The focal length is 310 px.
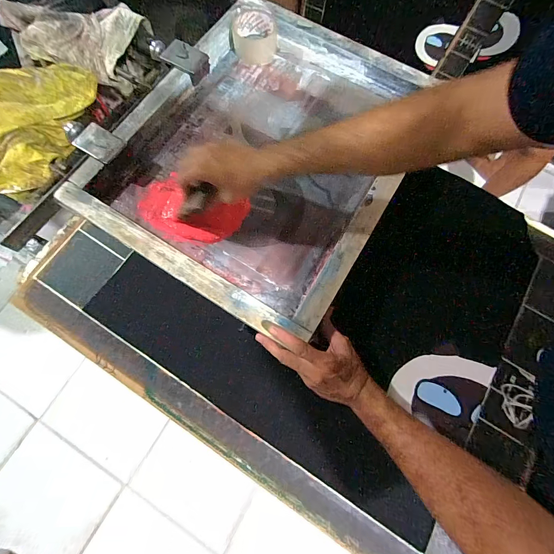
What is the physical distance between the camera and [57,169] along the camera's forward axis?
1.663 ft

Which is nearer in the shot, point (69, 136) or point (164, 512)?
point (69, 136)

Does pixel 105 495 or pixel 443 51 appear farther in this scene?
pixel 443 51

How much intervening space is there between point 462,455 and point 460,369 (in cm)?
18.7

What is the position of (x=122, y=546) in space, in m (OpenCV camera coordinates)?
(-0.522, 0.903, 1.126)

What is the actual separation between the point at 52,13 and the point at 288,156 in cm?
55.5

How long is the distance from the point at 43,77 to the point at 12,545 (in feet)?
4.70

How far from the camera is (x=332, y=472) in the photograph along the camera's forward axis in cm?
47.0

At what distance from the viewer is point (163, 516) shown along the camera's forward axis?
1.15m

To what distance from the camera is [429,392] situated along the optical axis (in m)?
0.49

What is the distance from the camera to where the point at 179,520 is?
44.88 inches

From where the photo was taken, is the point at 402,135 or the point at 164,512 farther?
the point at 164,512

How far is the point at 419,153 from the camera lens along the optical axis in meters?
0.34

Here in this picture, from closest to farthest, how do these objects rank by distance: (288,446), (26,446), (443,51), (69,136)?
(288,446), (69,136), (26,446), (443,51)

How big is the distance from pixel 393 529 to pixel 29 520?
1272mm

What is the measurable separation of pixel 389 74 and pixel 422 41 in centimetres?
107.6

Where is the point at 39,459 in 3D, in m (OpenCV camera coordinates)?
(-0.830, 0.631, 1.142)

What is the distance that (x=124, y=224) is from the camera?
483 millimetres

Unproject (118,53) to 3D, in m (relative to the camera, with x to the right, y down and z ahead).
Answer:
(-0.303, -0.427, 0.560)

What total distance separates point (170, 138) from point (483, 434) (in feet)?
2.38

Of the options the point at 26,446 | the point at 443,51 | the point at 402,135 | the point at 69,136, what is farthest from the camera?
the point at 443,51

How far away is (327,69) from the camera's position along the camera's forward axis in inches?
23.76

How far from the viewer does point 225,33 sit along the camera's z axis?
1.917 ft
